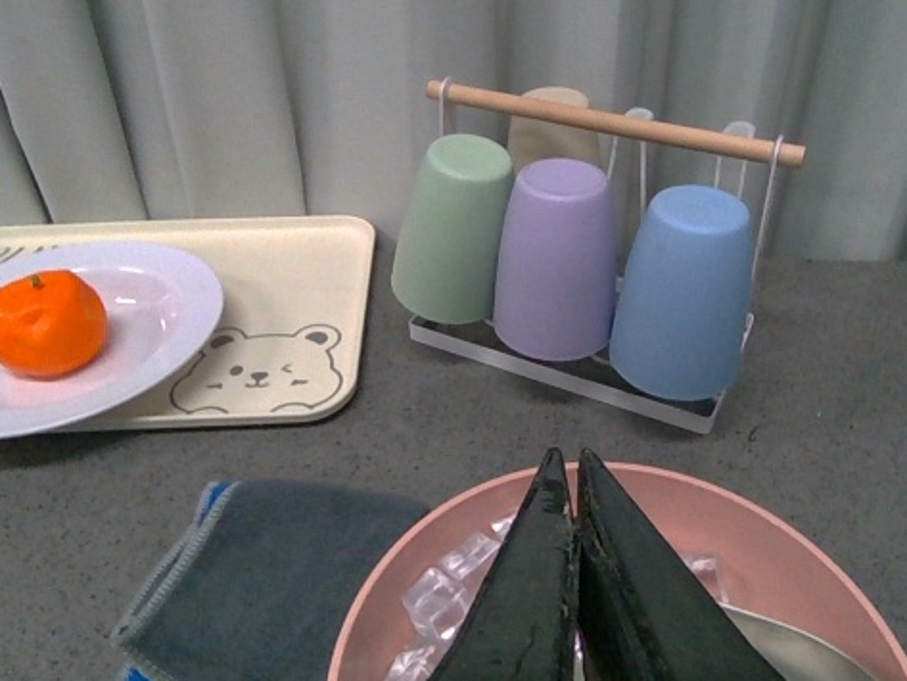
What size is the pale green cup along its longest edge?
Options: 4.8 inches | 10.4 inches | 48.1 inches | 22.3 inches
4.8 inches
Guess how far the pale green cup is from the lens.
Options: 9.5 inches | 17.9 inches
17.9 inches
